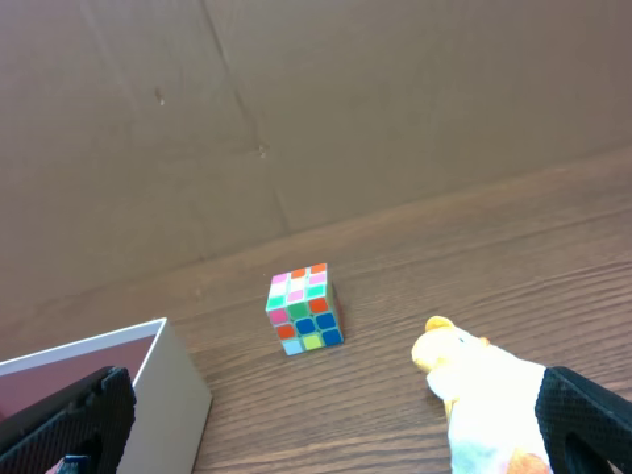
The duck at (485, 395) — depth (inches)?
9.1
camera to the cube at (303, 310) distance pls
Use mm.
377
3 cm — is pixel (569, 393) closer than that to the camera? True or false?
false
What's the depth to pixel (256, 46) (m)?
0.530
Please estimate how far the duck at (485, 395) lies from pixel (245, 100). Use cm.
46.0
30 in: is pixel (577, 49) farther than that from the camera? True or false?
false
